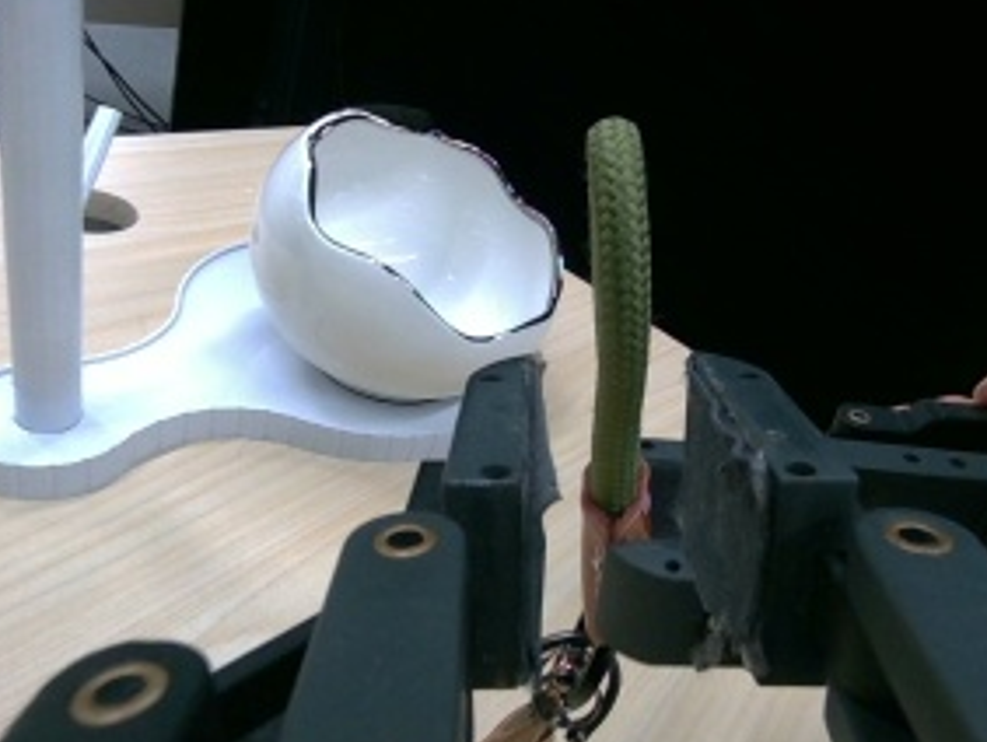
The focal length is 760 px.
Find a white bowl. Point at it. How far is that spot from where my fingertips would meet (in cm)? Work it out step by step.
Where the fingertips would meet: at (617, 414), depth ≈ 11.4 cm
White bowl: at (344, 253), depth ≈ 27.6 cm
Forward = object depth - fingertip depth = 27.6 - 11.4 = 16.2 cm
Right of the fingertips ≈ -8.5 cm
Down from the fingertips ≈ -4.8 cm
Total distance = √(forward² + right² + down²) = √(16.2² + (-8.5)² + (-4.8)²) = 18.9 cm
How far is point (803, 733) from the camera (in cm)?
28.5
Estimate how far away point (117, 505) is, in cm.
26.4
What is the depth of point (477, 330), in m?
0.371
